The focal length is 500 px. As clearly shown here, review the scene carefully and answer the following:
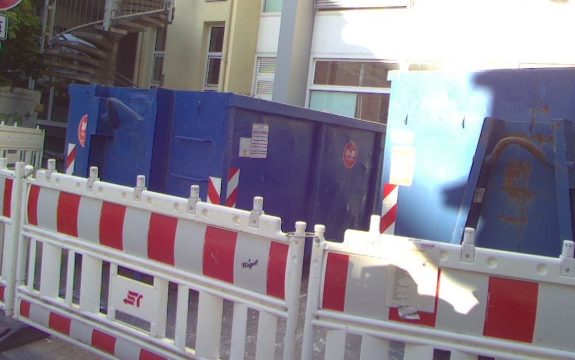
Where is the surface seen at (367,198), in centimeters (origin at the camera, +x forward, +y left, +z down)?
(596, -97, 21)

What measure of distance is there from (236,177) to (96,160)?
166 cm

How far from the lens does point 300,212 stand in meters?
4.96

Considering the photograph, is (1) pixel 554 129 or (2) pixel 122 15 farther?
(2) pixel 122 15

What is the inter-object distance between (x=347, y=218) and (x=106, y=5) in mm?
7814

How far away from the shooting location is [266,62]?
12459 millimetres

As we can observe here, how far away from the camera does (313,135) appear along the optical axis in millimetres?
4922

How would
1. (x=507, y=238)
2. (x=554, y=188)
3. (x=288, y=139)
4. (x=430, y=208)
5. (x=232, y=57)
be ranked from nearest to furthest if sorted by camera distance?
(x=554, y=188), (x=507, y=238), (x=430, y=208), (x=288, y=139), (x=232, y=57)

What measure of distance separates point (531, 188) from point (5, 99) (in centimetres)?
1099

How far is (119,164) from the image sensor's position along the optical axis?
4.90 m

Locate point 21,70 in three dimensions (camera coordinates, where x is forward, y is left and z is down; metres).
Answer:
(11.63, 6.03, -2.40)

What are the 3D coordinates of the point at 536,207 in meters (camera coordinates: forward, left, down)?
(3.22, -1.66, 0.18)

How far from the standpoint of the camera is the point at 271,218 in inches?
182

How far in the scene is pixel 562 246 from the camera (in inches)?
121

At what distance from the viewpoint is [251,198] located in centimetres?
437

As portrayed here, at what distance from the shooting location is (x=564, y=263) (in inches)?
121

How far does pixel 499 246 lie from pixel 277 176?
2037 mm

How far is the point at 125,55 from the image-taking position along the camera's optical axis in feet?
47.9

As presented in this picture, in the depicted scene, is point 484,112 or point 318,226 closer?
point 484,112

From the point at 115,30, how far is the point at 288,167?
6.53 meters

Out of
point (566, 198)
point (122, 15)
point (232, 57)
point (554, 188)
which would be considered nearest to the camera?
point (566, 198)

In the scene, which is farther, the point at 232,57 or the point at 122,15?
the point at 232,57

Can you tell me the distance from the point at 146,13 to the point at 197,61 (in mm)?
2371
